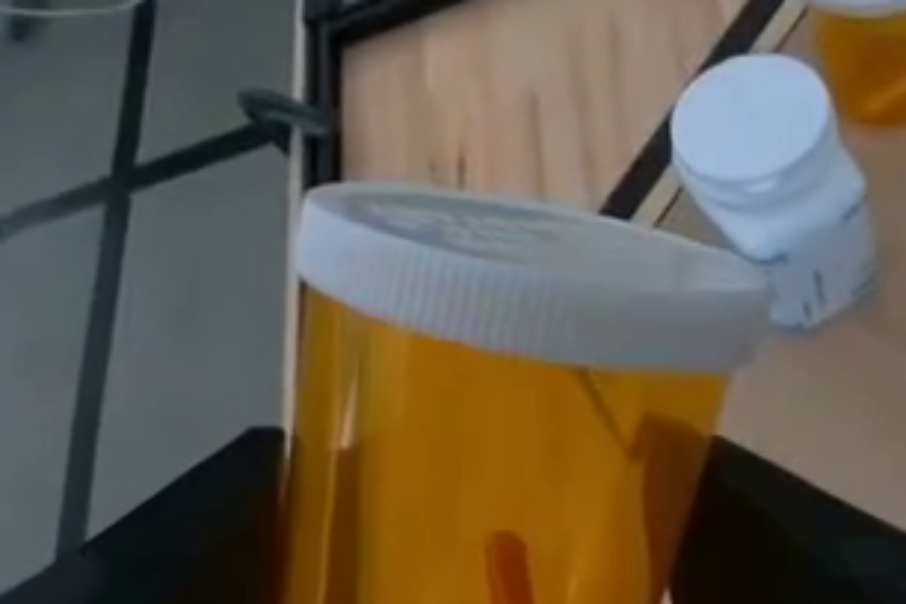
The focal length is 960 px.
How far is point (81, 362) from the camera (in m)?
1.966
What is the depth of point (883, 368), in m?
0.282
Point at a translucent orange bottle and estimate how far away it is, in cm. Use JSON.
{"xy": [531, 333], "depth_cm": 7.6}
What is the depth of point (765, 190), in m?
0.238
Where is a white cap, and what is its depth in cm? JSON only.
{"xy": [513, 276], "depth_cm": 7.4}
